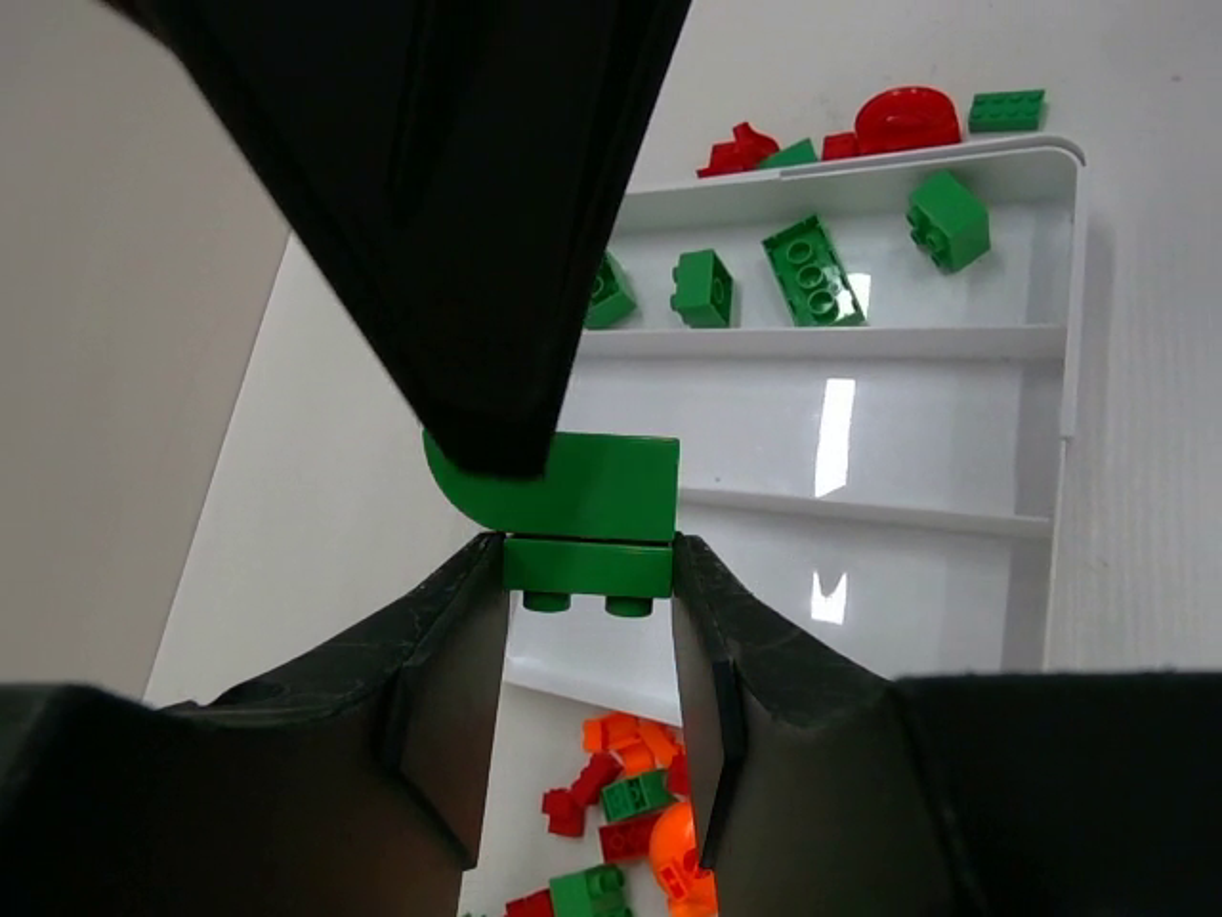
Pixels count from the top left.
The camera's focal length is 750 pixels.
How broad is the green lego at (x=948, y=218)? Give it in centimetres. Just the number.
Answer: 4.2
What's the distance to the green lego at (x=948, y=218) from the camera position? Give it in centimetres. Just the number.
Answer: 32.7
